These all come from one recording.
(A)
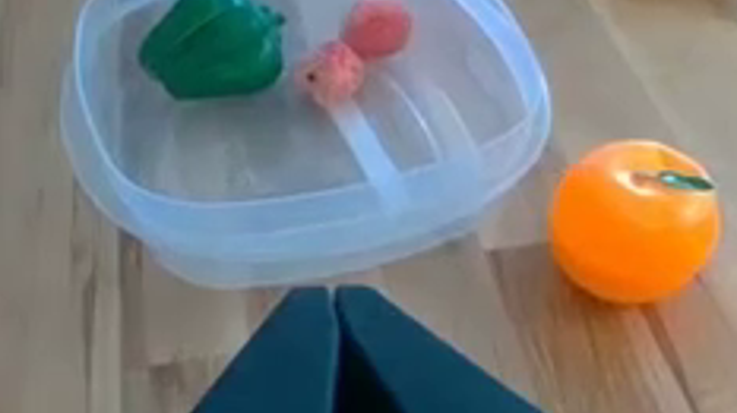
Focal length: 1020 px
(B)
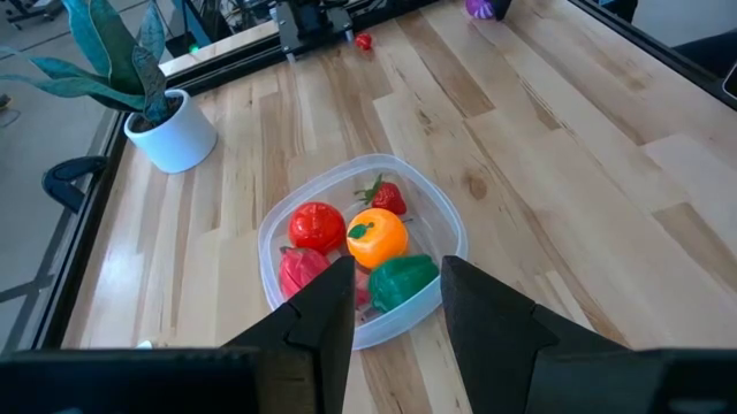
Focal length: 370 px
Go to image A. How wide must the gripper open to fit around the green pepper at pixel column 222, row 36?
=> 2.1 in.
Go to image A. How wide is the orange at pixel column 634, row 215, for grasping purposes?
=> 2.1 in.
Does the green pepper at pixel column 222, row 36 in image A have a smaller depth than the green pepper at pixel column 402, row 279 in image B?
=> Nope.
